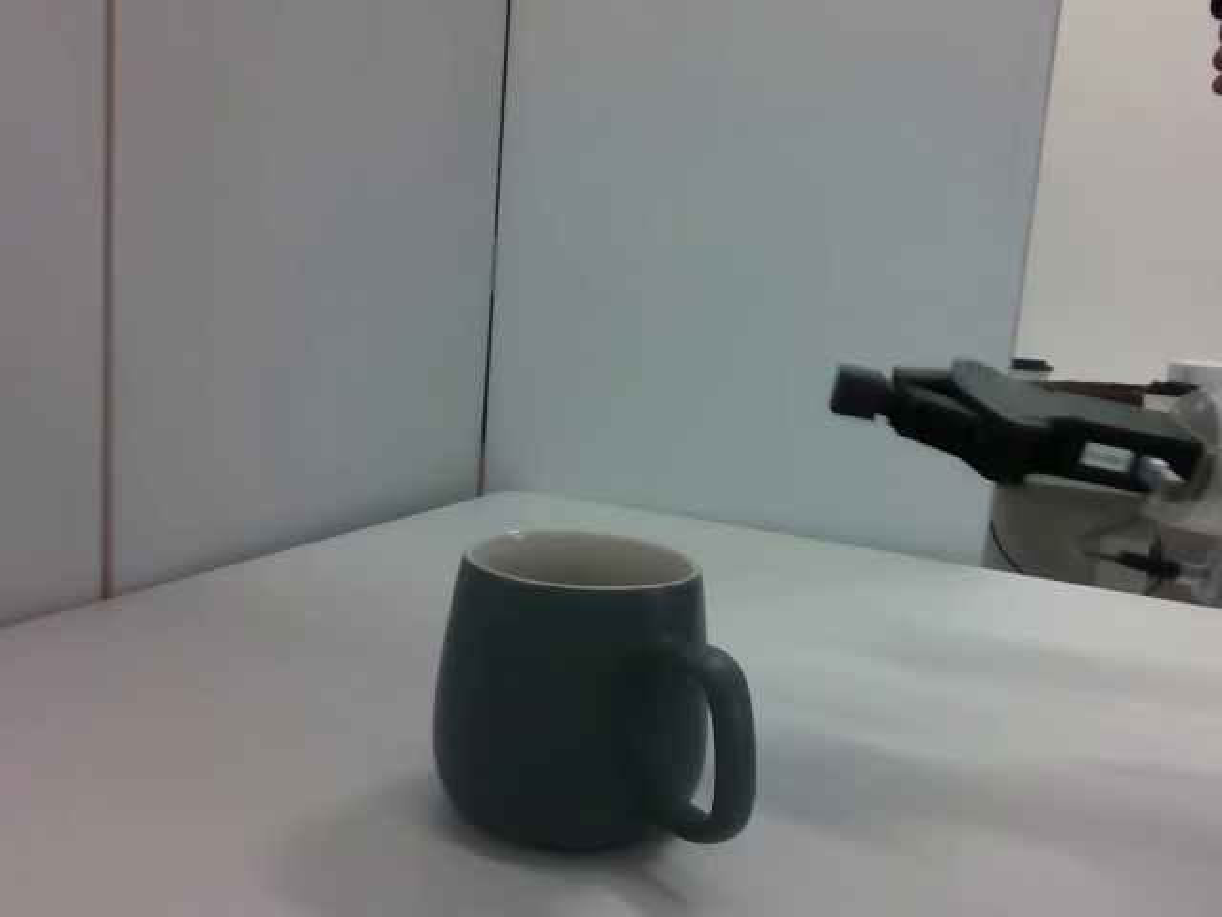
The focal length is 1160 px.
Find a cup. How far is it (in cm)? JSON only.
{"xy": [579, 682], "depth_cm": 32.2}
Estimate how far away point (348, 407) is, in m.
0.716
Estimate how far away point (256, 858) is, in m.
0.326
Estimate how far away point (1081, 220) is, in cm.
196.7
